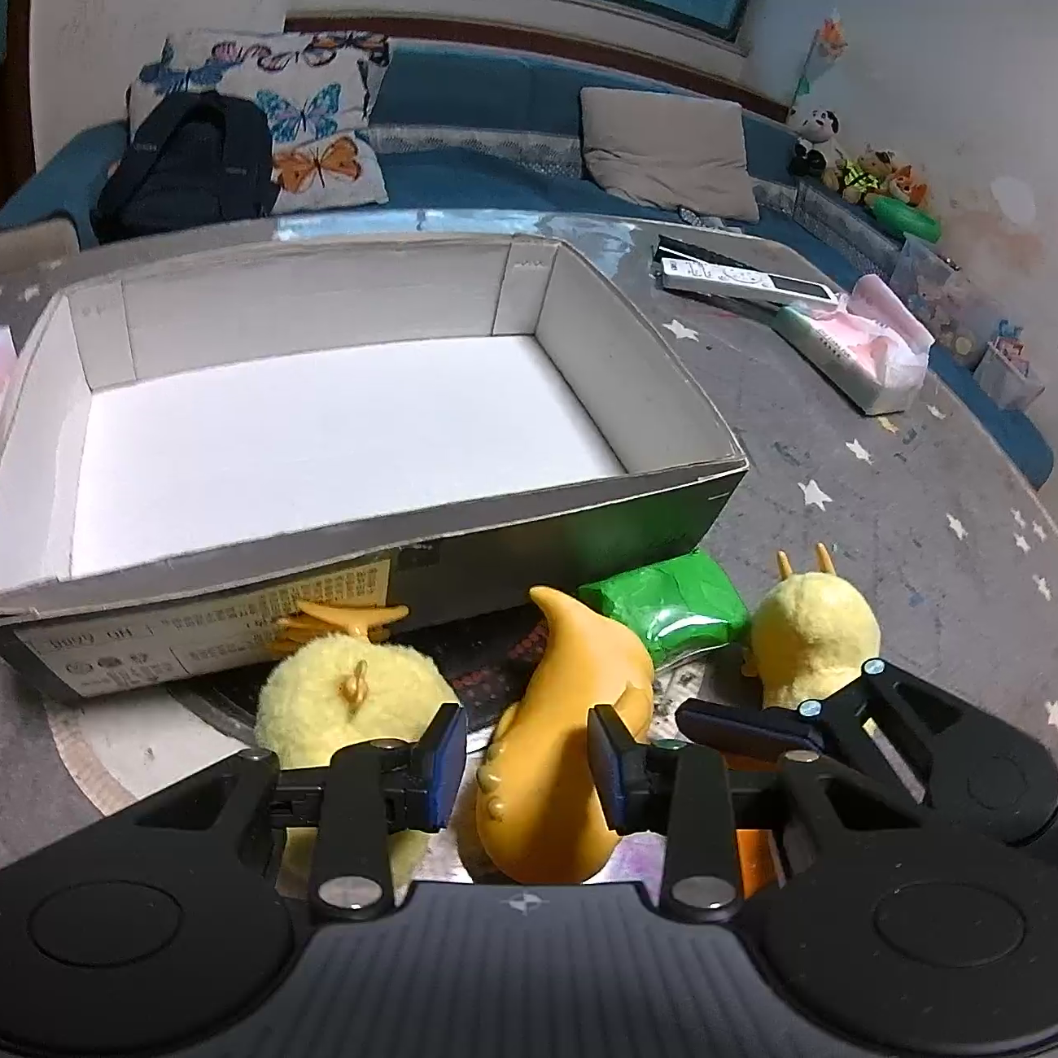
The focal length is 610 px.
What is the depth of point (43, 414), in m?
0.187
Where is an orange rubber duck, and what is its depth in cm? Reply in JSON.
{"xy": [566, 732], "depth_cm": 15.9}
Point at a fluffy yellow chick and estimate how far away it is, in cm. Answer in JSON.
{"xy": [346, 708], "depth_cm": 15.5}
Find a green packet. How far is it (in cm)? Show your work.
Position in the image: (662, 606)
Edges: (650, 564), (681, 659)
Span in the image = sqrt((681 - 650)^2 + (659 - 564)^2) = 100 px
True span: about 4.1 cm
Distance from the camera = focal length * true span / span in the image = 610 * 4.1 / 100 = 25.0 cm
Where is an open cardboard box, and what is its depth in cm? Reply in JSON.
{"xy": [360, 561], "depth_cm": 16.4}
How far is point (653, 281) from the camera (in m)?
0.460
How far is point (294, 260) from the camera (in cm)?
25.7
